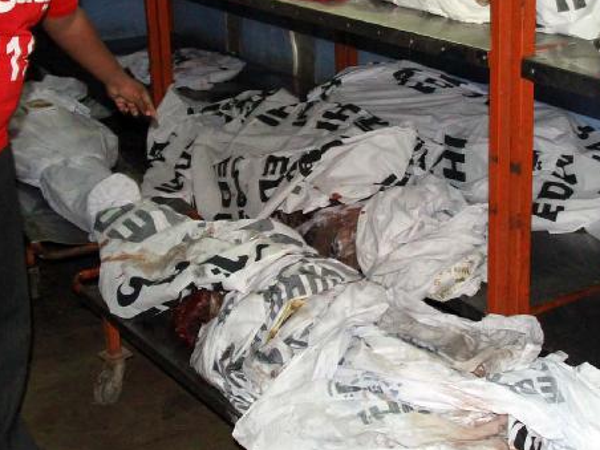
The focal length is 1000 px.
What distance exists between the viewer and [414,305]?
261 cm

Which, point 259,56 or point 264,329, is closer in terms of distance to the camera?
point 264,329

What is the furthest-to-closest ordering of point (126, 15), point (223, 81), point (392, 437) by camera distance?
point (126, 15) → point (223, 81) → point (392, 437)

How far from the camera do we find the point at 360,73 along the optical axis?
12.9ft

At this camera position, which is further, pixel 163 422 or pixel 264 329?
pixel 163 422

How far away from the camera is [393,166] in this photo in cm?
326

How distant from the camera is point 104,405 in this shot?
3184 mm

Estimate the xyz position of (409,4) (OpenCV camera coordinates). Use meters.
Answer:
(0.35, -0.71, 3.14)

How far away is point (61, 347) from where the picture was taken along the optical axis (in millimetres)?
3551

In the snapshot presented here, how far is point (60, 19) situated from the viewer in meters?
2.61

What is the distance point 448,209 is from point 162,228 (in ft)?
2.86

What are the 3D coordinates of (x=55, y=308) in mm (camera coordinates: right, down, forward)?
(-894, 302, 3811)

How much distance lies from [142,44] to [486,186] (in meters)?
3.52

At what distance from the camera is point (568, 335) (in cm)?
259

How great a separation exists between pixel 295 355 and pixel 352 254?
89cm

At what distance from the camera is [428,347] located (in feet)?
7.23

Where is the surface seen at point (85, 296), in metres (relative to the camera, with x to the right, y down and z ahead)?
(-0.63, 0.21, 3.05)

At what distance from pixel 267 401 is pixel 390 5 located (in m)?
1.58

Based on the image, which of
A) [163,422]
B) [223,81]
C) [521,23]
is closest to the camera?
[521,23]

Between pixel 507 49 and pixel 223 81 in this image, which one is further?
pixel 223 81

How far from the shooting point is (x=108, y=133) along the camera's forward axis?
14.2 feet

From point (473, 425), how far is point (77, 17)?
1.47 meters

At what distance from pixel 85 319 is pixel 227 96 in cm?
154
